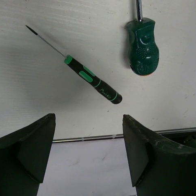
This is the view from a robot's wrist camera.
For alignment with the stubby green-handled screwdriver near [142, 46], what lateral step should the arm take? Right 5.6 cm.
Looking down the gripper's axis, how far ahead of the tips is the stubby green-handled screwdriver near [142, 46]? 6.6 cm.
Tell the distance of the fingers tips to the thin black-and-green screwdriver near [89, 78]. 5.9 cm.
